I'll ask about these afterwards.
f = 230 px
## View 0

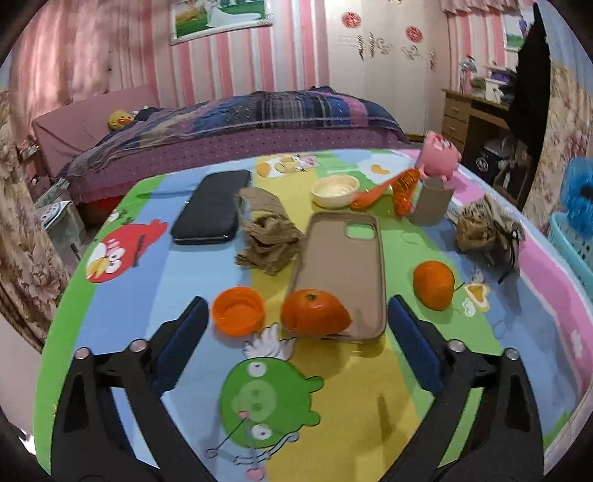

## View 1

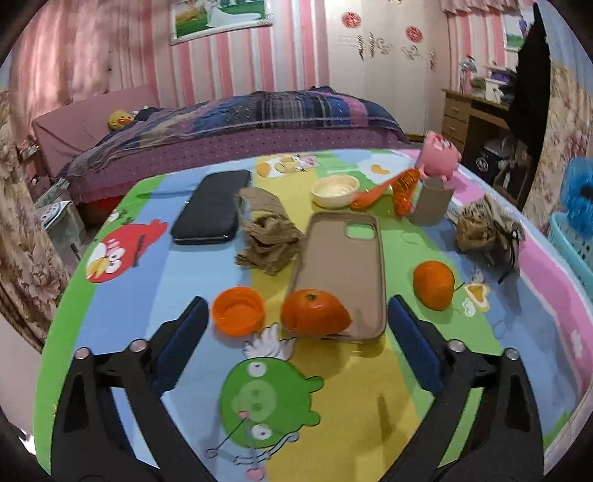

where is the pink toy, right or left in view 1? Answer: right
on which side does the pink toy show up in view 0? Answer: right
